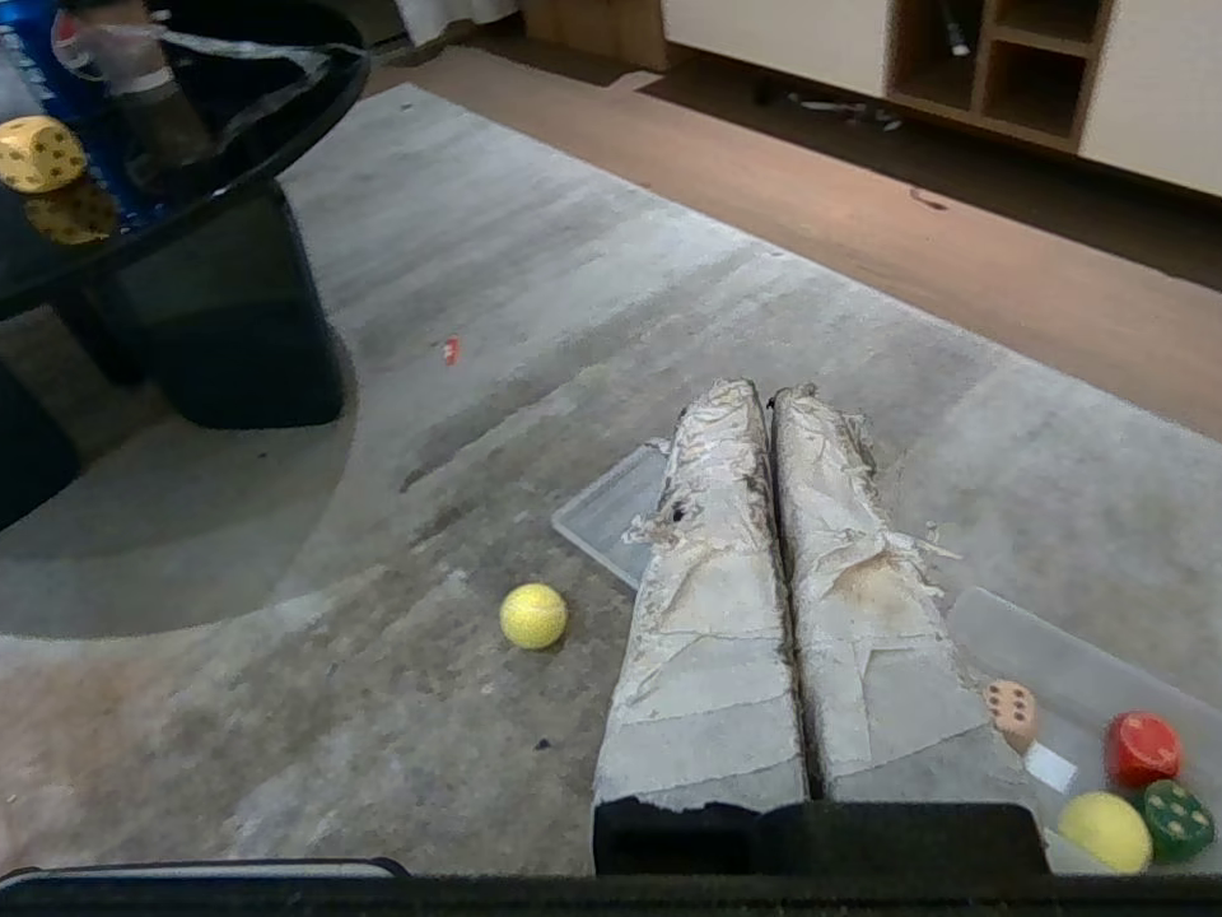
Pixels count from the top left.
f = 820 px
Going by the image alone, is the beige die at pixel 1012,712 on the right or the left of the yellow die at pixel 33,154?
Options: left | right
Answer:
right
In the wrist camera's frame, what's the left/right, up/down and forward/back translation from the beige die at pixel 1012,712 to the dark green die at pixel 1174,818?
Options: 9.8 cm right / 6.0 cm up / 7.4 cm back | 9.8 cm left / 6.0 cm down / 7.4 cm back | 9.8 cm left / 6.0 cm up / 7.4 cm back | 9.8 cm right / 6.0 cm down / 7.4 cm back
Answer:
9.8 cm right / 6.0 cm down / 7.4 cm back
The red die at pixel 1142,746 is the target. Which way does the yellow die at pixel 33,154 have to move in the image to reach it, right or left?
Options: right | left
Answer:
right
